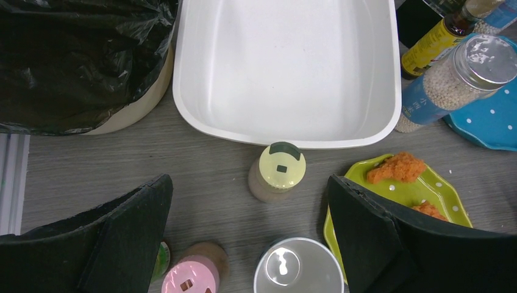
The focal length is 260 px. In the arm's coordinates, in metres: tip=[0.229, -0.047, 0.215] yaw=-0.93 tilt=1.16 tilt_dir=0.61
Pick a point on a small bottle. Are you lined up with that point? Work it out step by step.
Small bottle: pixel (277, 171)
Where the gripper would land if lowered vertically: (246, 205)
Gap right in the image ~ 0.029 m
Gap up in the image ~ 0.025 m
Image right, in the arm's axes = (cos(yaw), sin(yaw)) = (cos(-0.93), sin(-0.93)) = (0.598, -0.802)
Image up, in the arm's axes = (-sin(yaw), cos(yaw)) = (0.802, 0.598)
Move = gap right * image right + gap up * image up = 0.029 * (0.598, -0.802) + 0.025 * (0.802, 0.598) = (0.037, -0.008) m
Goal = tip + move = (0.229, -0.047) + (0.037, -0.008) = (0.266, -0.055) m
Length of the move = sqrt(0.037**2 + (-0.008)**2) = 0.038 m
Lined up (within 0.02 m)? 0.038 >= 0.02, so no
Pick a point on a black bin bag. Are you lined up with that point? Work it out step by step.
Black bin bag: pixel (85, 47)
Where the gripper would land if lowered vertically: (246, 205)
Gap right in the image ~ -0.124 m
Gap up in the image ~ 0.103 m
Image right, in the arm's axes = (cos(yaw), sin(yaw)) = (cos(-0.93), sin(-0.93)) = (0.598, -0.802)
Image up, in the arm's axes = (-sin(yaw), cos(yaw)) = (0.802, 0.598)
Move = gap right * image right + gap up * image up = -0.124 * (0.598, -0.802) + 0.103 * (0.802, 0.598) = (0.008, 0.161) m
Goal = tip + move = (0.229, -0.047) + (0.008, 0.161) = (0.237, 0.114) m
Length of the move = sqrt(0.008**2 + 0.161**2) = 0.161 m
Lined up (within 0.02 m)? 0.161 >= 0.02, so no
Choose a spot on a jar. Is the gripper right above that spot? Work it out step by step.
Jar: pixel (476, 69)
Where the gripper would land if lowered vertically: (246, 205)
Gap right in the image ~ 0.219 m
Gap up in the image ~ 0.118 m
Image right, in the arm's axes = (cos(yaw), sin(yaw)) = (cos(-0.93), sin(-0.93)) = (0.598, -0.802)
Image up, in the arm's axes = (-sin(yaw), cos(yaw)) = (0.802, 0.598)
Move = gap right * image right + gap up * image up = 0.219 * (0.598, -0.802) + 0.118 * (0.802, 0.598) = (0.226, -0.105) m
Goal = tip + move = (0.229, -0.047) + (0.226, -0.105) = (0.455, -0.152) m
Length of the move = sqrt(0.226**2 + (-0.105)**2) = 0.249 m
Lined up (within 0.02 m)? 0.249 >= 0.02, so no
